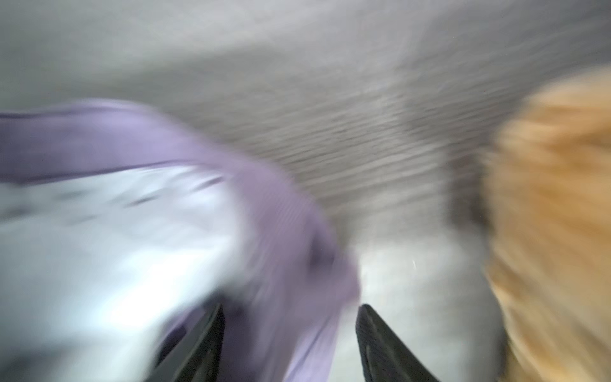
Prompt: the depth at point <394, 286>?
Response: The camera is 128 millimetres from point <394, 286>.

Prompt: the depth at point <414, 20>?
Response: The camera is 103 millimetres from point <414, 20>.

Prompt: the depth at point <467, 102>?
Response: The camera is 108 millimetres from point <467, 102>.

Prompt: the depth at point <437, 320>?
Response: The camera is 130 millimetres from point <437, 320>.

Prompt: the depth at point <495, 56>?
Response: The camera is 104 millimetres from point <495, 56>.

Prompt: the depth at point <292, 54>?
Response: The camera is 108 millimetres from point <292, 54>.

